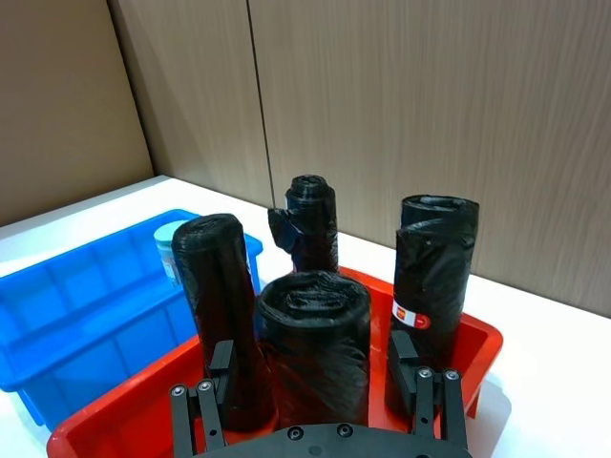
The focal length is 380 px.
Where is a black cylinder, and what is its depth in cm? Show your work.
Pixel: (315, 312)
Edge pixels: (262, 350), (368, 346)
Size in pixels = √((368 − 262)² + (350 − 346)²) = 106 px
True size ≈ 4.5 cm
Depth = focal length × true size ÷ size in pixels = 380 × 4.5 ÷ 106 = 16.1 cm
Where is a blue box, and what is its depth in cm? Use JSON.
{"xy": [92, 314], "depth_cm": 41.4}
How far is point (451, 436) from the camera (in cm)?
11.5
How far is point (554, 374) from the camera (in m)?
0.303
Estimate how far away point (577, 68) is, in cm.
29.8
